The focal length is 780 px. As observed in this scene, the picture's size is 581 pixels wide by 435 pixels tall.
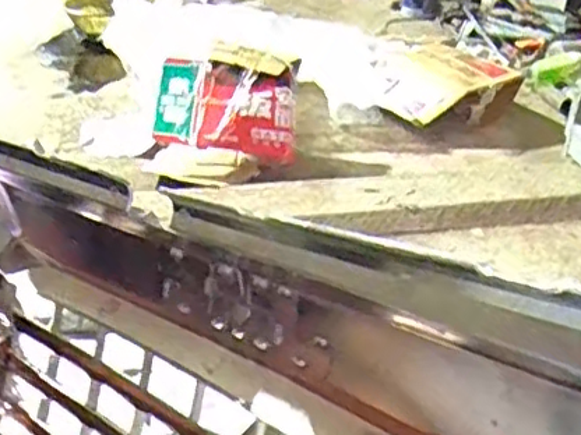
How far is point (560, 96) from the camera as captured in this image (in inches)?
94.57

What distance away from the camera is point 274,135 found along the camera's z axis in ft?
6.192

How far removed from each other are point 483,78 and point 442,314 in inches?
72.93

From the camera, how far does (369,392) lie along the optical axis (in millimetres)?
624

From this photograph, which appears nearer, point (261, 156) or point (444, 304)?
point (444, 304)

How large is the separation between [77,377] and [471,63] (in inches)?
66.99

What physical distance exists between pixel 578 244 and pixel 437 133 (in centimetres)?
57.0

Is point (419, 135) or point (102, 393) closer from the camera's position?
point (102, 393)

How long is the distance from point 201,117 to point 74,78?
862 mm

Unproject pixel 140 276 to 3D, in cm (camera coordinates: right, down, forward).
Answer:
(-16.9, 6.7, 87.3)

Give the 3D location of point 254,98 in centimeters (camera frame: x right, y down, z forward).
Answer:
(-8.7, -29.0, 190.1)

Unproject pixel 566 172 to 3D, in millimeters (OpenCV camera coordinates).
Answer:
(642, -106, 1858)

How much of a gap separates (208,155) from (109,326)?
3.529 feet

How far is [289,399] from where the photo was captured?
2.069 ft

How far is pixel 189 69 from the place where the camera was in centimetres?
194.1

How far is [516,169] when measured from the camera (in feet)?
6.247

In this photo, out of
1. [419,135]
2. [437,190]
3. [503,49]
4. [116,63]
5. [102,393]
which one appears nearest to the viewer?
[102,393]

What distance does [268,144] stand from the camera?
74.35 inches

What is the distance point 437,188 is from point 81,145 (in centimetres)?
94.2

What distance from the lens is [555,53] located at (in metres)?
2.475

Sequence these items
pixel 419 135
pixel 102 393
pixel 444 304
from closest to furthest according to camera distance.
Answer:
pixel 444 304 → pixel 102 393 → pixel 419 135

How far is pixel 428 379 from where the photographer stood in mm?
604

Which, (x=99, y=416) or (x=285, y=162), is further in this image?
(x=285, y=162)
